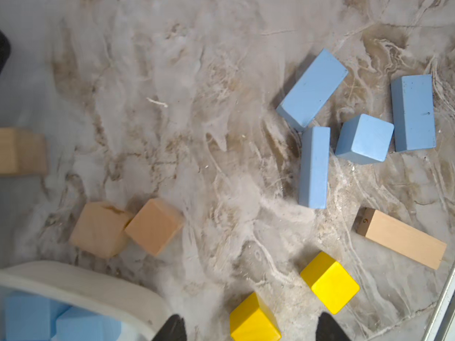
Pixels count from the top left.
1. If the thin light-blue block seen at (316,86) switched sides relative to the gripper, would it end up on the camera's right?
No
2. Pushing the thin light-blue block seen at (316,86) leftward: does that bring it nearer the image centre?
Yes
